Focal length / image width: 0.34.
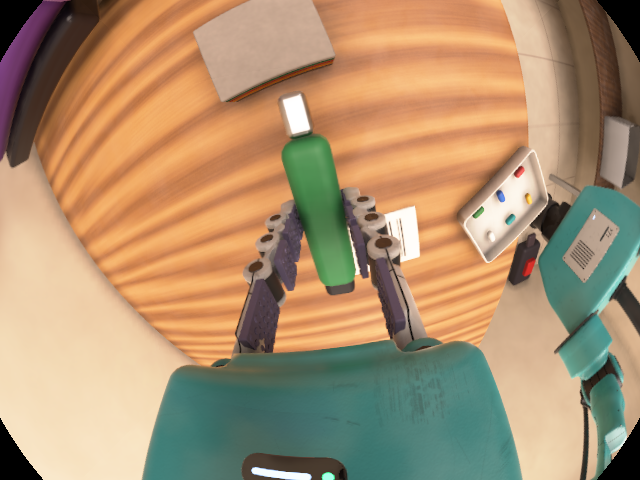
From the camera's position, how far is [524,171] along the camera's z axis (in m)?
0.20

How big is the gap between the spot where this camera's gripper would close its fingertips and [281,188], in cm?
10.2

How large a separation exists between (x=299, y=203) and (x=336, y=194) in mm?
24

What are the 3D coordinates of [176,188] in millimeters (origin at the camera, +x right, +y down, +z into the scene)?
(-176, -63, 226)

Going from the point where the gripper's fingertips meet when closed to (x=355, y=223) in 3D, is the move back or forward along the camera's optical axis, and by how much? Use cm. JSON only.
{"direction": "back", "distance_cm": 3.0}

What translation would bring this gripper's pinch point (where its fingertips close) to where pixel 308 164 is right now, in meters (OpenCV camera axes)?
(-0.008, -0.030, -0.025)

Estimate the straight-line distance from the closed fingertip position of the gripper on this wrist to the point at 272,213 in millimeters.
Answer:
115

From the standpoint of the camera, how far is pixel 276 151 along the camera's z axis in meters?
0.21

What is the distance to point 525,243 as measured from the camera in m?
1.18

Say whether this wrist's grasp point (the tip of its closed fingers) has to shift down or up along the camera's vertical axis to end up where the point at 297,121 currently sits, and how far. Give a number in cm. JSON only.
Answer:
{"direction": "up", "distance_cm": 5.5}

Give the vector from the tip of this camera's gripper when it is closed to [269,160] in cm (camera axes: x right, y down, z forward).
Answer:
(-5.4, -6.8, 6.5)

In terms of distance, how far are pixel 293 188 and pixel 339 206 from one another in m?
0.03

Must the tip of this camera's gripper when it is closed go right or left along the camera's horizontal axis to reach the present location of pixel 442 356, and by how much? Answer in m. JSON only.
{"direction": "right", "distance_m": 0.023}

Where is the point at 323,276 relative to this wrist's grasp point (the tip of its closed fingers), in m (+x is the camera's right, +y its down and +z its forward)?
(0.001, 0.043, 0.023)

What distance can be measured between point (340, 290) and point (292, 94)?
151 millimetres

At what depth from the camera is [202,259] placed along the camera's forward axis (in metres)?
0.29

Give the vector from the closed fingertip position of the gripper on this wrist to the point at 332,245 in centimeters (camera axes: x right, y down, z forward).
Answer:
(0.7, 1.8, 0.6)

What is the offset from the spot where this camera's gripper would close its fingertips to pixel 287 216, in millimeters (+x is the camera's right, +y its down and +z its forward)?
(-23, -1, -6)

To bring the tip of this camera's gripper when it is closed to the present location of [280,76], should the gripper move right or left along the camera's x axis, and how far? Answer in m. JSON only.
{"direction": "left", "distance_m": 0.034}

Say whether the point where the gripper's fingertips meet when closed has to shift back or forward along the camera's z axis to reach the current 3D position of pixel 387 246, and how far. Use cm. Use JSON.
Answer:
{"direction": "back", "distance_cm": 6.0}
